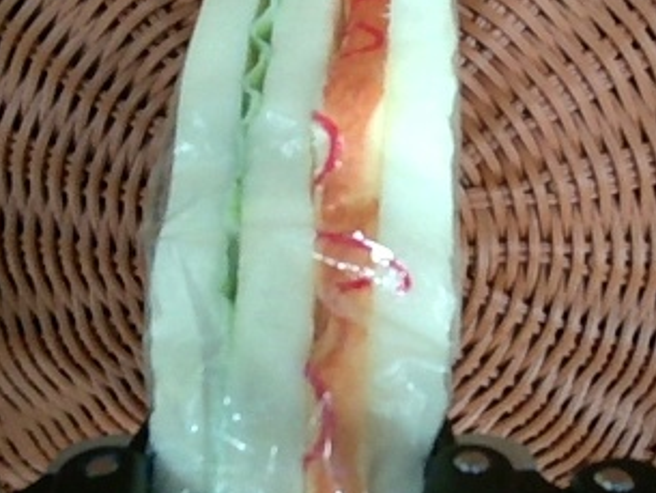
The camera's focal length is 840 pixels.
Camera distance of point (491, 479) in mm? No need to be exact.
118
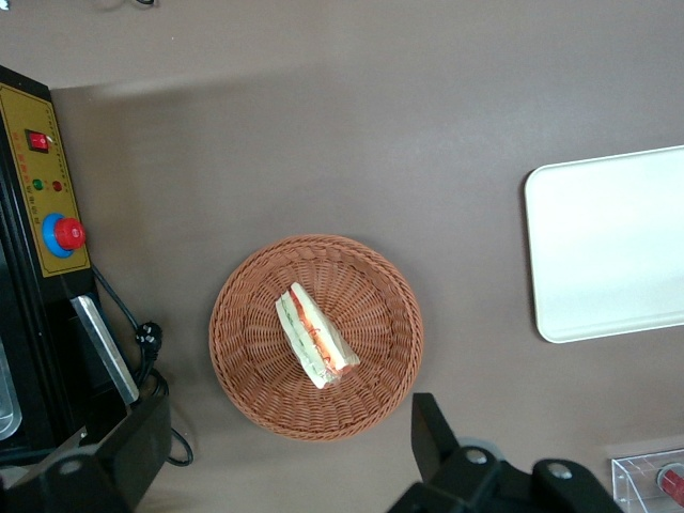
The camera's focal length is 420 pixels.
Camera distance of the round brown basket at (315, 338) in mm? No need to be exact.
524
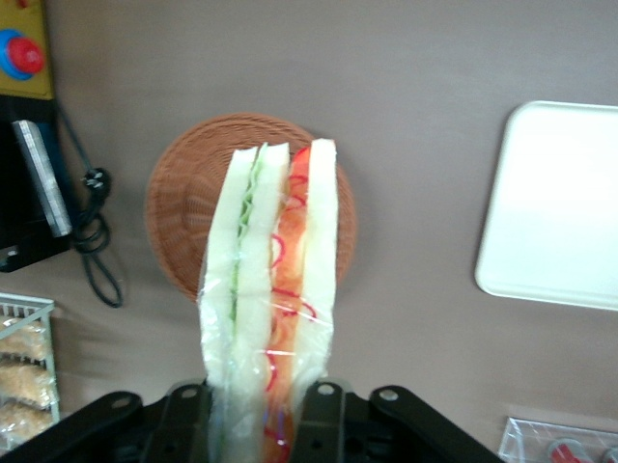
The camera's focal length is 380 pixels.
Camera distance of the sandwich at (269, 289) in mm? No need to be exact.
139
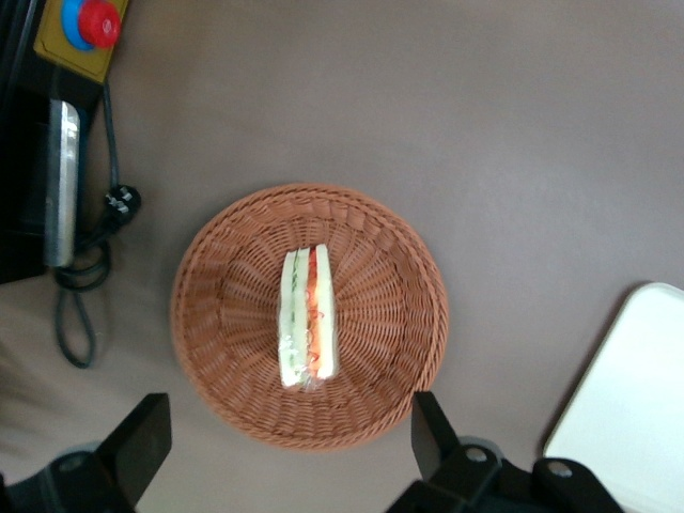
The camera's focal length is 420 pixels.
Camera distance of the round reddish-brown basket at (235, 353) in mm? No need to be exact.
485
